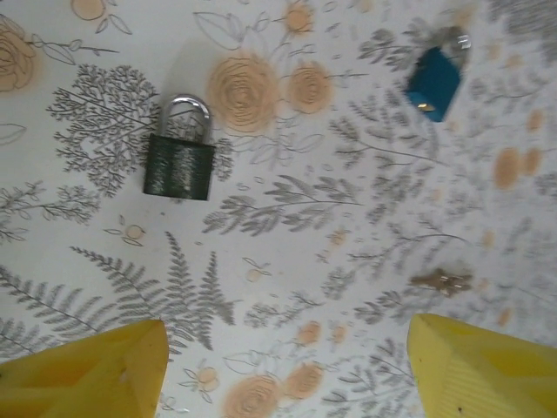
If you convert top-origin pixel y to y-up coordinates using y' = height - y, which has the smaller y', the small blue padlock @ column 433, row 80 or the dark padlock @ column 180, row 158? Answer in JSON.

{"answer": "the dark padlock"}

If the small blue padlock @ column 433, row 80 had to be moved to sit on the centre marker, should it go right or left? Answer in JSON.

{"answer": "left"}

